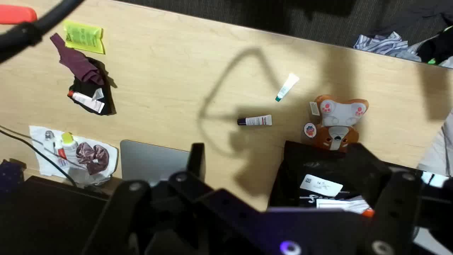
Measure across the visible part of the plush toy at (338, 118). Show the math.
True size ≈ 11.2 cm
Edge pixels: (335, 150), (341, 101)
Apparent size = √((341 − 335)² + (150 − 101)²) = 49 px
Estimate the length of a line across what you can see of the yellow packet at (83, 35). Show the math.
True size ≈ 5.9 cm
Edge pixels: (81, 49), (86, 24)
Apparent size = √((86 − 81)² + (49 − 24)²) = 25 px
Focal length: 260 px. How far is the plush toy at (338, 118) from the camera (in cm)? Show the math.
Distance = focal length × true size / apparent size = 260 × 11.2 / 49 = 59.4 cm
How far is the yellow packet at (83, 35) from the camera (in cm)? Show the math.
Distance = focal length × true size / apparent size = 260 × 5.9 / 25 = 61.4 cm
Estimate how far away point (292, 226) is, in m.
0.09
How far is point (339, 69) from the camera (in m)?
0.56
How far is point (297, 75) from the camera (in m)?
0.58
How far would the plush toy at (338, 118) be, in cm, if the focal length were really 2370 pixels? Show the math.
Distance = focal length × true size / apparent size = 2370 × 11.2 / 49 = 541.7 cm
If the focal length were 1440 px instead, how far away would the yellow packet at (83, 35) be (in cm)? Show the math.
Distance = focal length × true size / apparent size = 1440 × 5.9 / 25 = 339.8 cm
